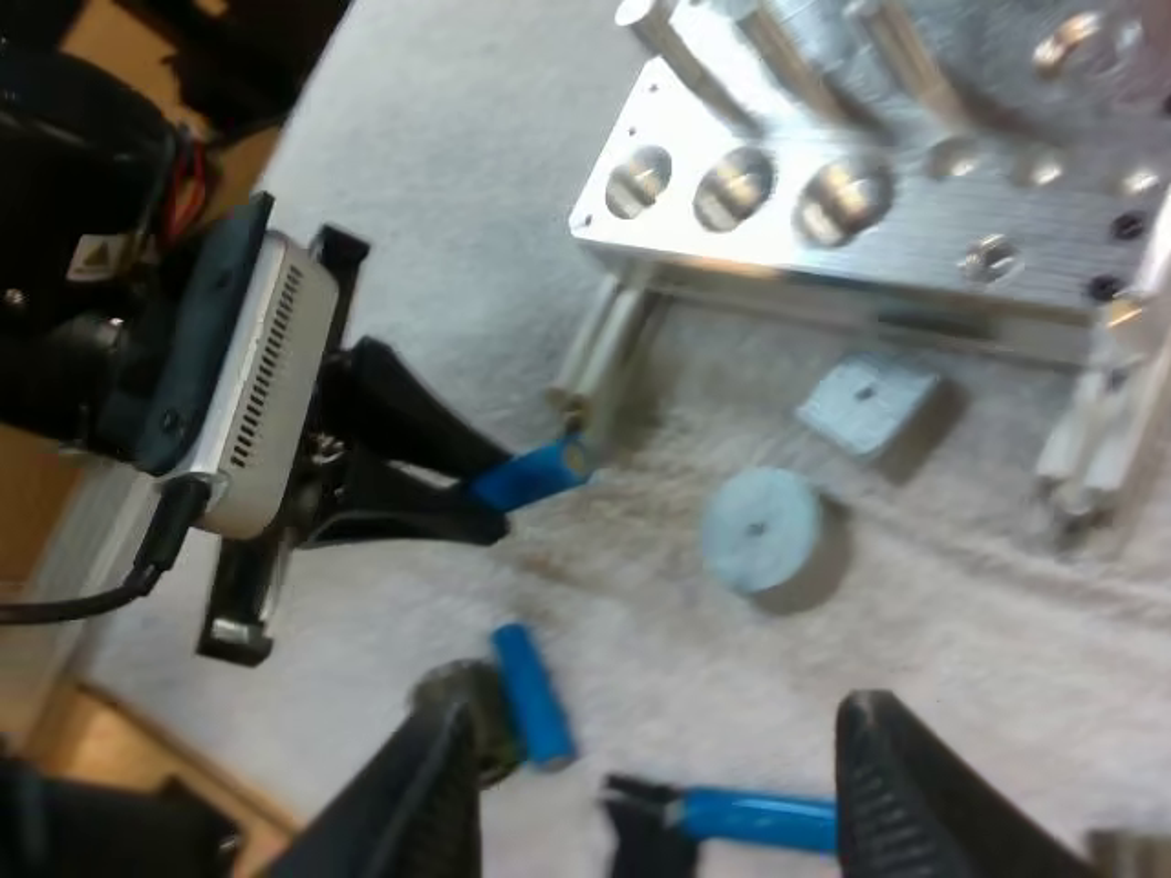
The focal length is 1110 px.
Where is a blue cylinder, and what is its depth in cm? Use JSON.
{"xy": [538, 714], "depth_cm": 45.2}
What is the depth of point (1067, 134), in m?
0.37
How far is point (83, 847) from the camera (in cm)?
48.4
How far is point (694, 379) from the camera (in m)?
0.49
